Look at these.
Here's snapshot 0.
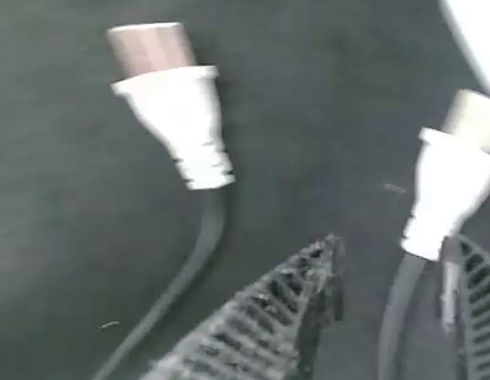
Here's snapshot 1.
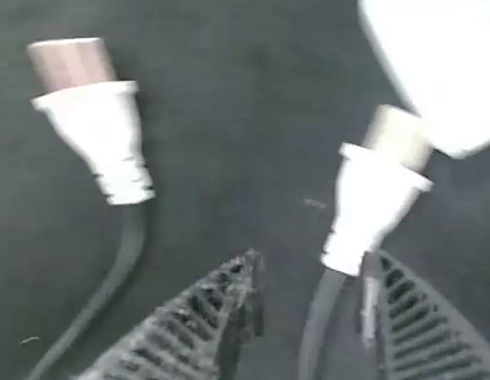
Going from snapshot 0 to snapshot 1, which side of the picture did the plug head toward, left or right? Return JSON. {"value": "left"}
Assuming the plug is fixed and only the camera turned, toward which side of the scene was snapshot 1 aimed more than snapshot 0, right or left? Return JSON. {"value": "right"}
